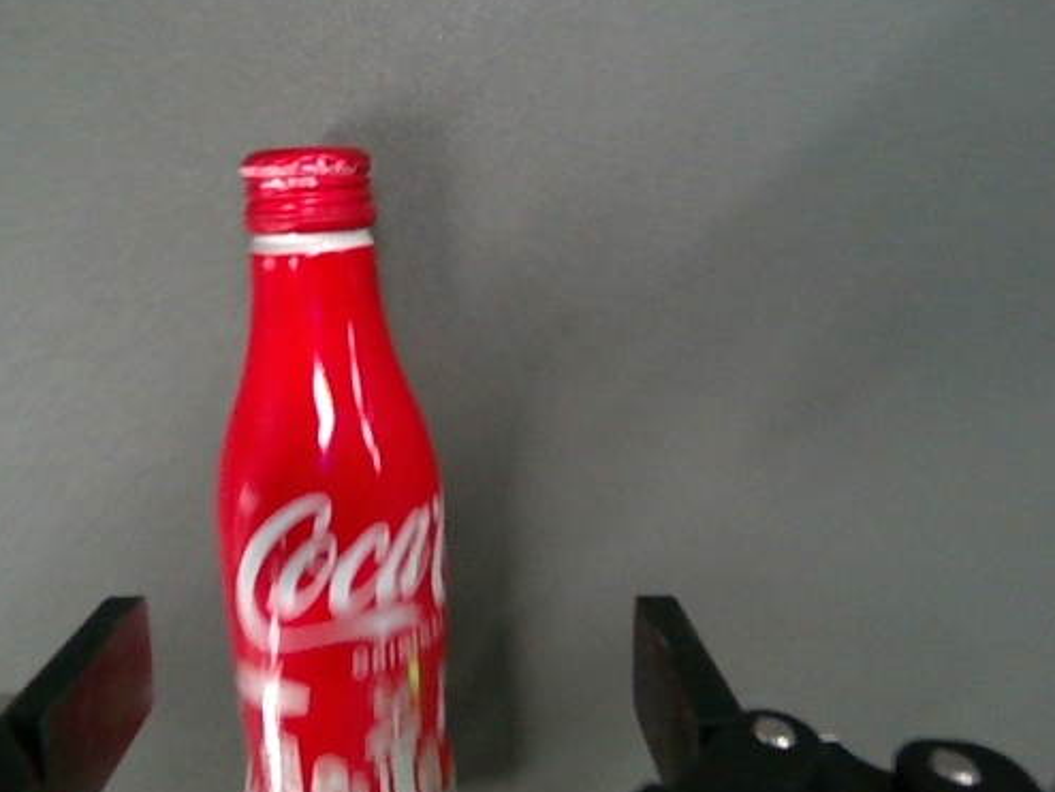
Q1. What does the red cap measure across? Spell it out.
A1. two centimetres

Q2. I need the actual distance from the coke bottle @ (334, 521) to the red cap @ (308, 182), not the on-screen one. Spell it out.
A2. seven centimetres

